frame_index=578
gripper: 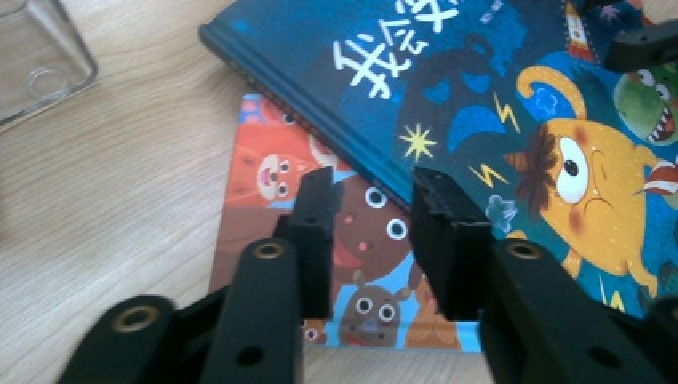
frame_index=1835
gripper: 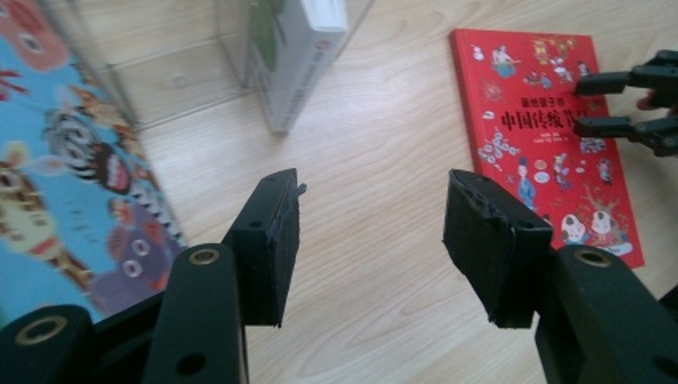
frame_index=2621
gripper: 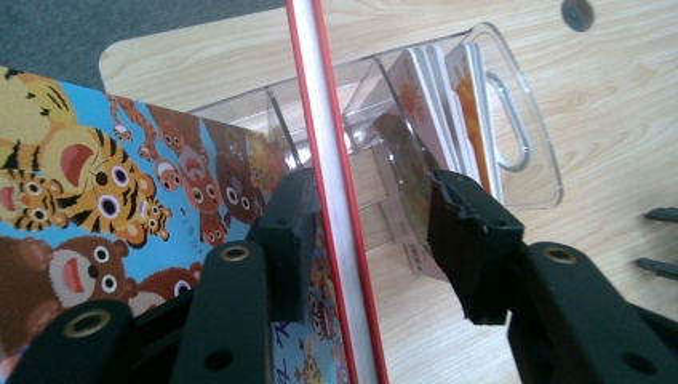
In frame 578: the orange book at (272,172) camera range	14 cm.
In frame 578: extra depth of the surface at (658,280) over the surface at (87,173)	2 cm.
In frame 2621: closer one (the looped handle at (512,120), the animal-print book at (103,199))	The animal-print book.
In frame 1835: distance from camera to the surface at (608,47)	39 cm.
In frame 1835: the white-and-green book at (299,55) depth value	16 cm.
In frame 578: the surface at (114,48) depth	16 cm.
